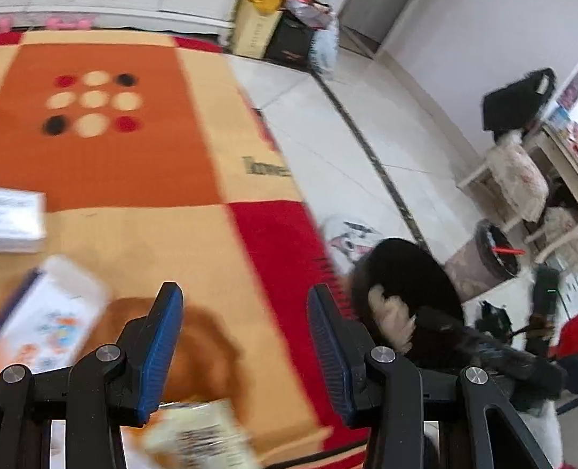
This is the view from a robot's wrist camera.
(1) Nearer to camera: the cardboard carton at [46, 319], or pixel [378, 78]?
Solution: The cardboard carton at [46, 319].
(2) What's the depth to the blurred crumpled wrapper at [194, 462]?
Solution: 13.6 centimeters.
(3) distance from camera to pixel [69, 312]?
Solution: 17.2 centimeters.
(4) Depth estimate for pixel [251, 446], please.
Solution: 20.0 centimeters.
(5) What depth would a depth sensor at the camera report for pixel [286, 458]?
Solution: 20.2 centimeters.
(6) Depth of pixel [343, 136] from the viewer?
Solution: 158.7 centimeters.
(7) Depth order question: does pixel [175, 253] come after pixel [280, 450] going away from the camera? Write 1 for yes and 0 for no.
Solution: 1
